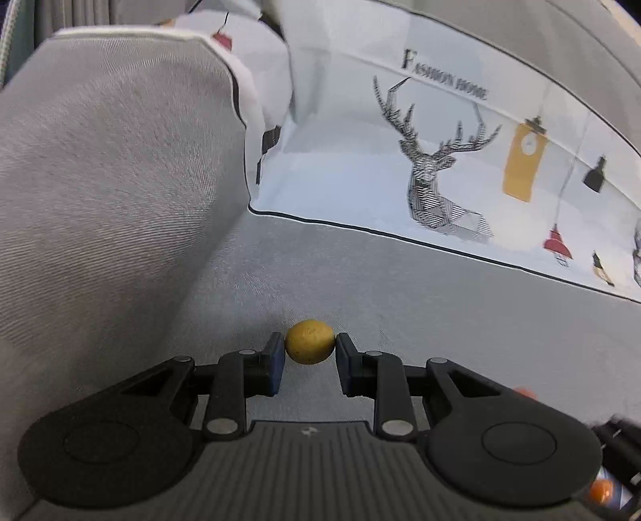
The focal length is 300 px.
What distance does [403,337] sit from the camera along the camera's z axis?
0.769 ft

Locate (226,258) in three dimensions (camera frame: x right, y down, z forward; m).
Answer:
(-0.073, -0.008, 0.247)

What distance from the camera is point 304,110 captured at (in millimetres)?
309

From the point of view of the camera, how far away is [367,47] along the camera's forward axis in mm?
267

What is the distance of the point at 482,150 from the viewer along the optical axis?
334 mm

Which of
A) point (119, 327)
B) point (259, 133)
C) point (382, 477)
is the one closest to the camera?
point (382, 477)

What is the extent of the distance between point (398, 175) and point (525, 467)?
0.351 m

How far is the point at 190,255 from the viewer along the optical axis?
0.169m

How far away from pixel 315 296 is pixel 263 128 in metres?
0.152

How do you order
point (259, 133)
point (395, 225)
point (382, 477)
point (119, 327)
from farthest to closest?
point (395, 225) > point (259, 133) > point (119, 327) > point (382, 477)

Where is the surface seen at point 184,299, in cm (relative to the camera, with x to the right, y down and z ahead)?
(-9.0, 2.3, 19.6)

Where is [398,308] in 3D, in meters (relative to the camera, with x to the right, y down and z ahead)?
(0.074, 0.036, 0.250)

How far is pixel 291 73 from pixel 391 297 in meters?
0.259

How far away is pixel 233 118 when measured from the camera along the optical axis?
0.619 ft

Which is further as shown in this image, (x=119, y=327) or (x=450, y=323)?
(x=450, y=323)

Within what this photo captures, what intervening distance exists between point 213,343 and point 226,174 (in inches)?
4.76

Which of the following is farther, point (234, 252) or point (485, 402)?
point (234, 252)

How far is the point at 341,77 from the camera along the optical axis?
0.285 m

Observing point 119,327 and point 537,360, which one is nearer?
point 119,327

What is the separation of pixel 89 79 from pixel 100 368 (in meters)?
0.131

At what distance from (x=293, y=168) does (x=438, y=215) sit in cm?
18.1

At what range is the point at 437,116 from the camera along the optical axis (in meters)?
0.320

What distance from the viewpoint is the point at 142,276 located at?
0.379 feet
